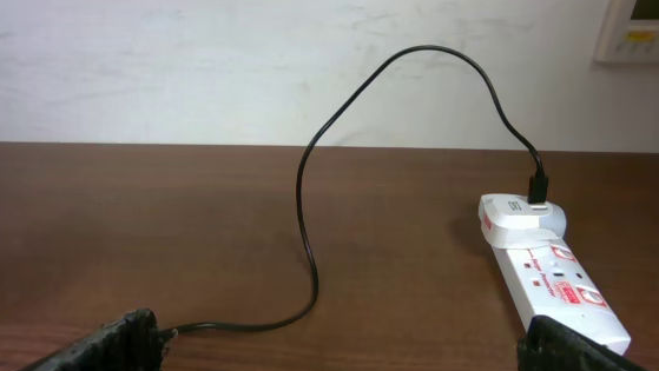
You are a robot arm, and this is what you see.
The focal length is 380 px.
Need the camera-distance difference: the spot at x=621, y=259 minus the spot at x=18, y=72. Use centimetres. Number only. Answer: -23.8
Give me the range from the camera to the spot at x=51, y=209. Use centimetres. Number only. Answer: 47.5
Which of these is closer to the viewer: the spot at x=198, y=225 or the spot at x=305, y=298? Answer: spot at x=305, y=298
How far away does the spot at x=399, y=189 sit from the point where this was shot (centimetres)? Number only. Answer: 50.3
